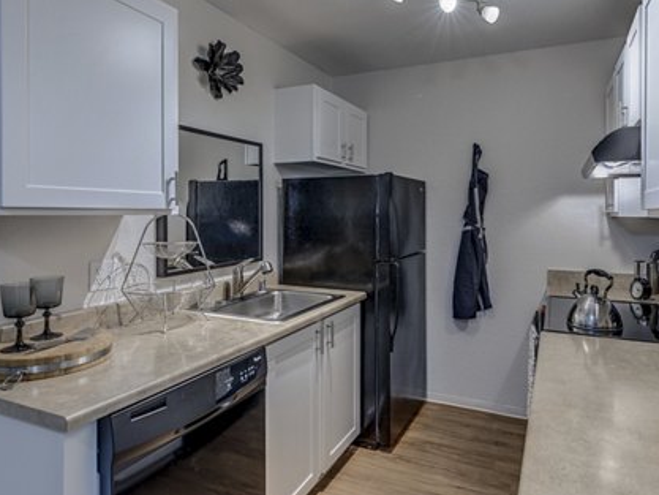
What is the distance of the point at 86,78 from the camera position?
1.42 m

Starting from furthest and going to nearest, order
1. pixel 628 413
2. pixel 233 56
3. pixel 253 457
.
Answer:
pixel 233 56 > pixel 253 457 > pixel 628 413

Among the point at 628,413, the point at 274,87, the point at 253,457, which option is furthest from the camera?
the point at 274,87

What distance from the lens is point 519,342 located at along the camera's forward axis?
289 cm

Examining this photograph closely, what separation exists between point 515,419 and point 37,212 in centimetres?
291

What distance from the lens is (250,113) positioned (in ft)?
8.61

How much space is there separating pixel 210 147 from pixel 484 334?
2159mm

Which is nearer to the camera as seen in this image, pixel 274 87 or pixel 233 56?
pixel 233 56

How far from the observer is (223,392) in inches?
60.5

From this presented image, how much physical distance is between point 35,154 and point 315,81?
2.29 m

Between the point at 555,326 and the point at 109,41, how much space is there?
6.74 feet

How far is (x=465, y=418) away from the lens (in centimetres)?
295

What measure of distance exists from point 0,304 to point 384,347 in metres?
1.79

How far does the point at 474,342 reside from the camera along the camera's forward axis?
9.94ft

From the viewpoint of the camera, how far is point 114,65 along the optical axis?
1.50m

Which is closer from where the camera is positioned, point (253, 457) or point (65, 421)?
point (65, 421)

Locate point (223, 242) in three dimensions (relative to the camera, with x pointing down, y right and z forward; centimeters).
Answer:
(-3, -56, 243)

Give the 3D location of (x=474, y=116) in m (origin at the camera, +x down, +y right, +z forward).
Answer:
(-0.94, 1.04, 2.96)

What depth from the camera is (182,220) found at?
85.0 inches

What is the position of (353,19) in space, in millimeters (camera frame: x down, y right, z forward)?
(-1288, 140, 2400)

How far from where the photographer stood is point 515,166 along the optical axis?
2.85 meters

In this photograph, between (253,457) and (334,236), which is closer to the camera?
(253,457)

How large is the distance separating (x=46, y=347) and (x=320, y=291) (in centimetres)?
145
